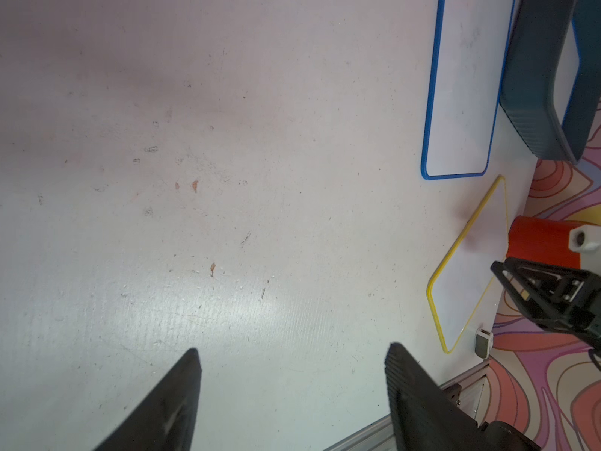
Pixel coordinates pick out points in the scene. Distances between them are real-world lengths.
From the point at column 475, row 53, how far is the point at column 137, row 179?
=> 47.2cm
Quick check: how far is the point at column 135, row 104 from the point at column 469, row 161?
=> 47.6cm
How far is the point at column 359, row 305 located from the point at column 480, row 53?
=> 39.0cm
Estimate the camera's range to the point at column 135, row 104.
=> 14.9cm
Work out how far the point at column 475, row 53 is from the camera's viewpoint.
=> 38.1cm
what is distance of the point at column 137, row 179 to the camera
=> 15.7cm
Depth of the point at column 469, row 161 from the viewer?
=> 43.3cm
